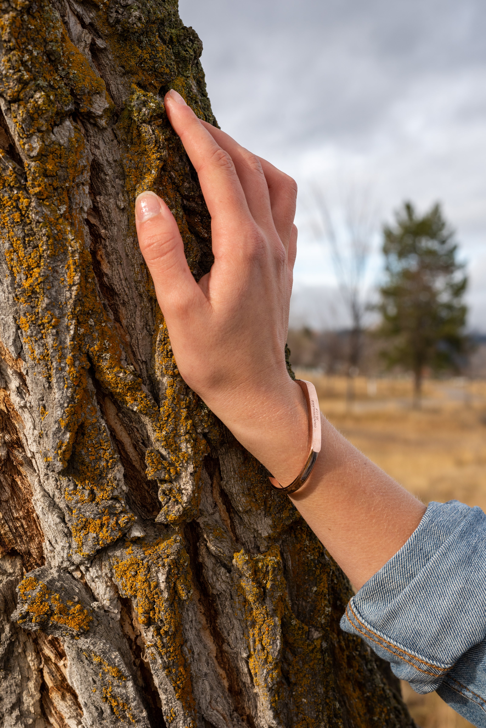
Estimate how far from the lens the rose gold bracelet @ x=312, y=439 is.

About 272 millimetres

